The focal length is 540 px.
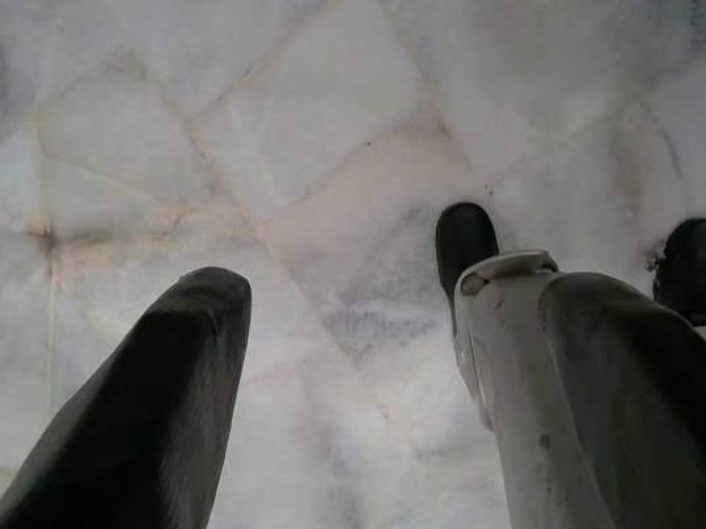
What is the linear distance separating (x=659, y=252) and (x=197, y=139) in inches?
21.98

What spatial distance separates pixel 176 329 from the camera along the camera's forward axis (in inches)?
2.80

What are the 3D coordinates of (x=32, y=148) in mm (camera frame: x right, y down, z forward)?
(-383, -138, 629)

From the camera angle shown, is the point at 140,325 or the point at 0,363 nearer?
the point at 140,325

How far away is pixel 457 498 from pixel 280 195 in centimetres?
43.8

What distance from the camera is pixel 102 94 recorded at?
2.015 feet

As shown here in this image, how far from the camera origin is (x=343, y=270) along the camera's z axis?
2.072 ft

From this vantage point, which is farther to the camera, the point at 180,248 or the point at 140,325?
the point at 180,248

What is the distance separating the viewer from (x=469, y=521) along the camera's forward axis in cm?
67.3

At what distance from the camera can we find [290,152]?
61.2 centimetres

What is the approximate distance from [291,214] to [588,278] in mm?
543

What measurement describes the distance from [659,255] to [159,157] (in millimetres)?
601

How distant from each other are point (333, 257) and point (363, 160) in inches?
4.69

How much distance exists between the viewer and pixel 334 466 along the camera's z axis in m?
0.67

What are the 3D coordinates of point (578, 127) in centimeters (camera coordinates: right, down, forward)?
(25.7, -15.6, 59.4)

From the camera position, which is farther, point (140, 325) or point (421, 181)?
point (421, 181)

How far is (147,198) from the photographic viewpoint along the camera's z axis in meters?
0.63

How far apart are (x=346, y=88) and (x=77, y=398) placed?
0.58 m

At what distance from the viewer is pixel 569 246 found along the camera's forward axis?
616 millimetres

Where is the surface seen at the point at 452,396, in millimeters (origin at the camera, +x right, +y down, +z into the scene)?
(122, 161, 647)

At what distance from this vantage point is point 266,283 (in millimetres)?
640
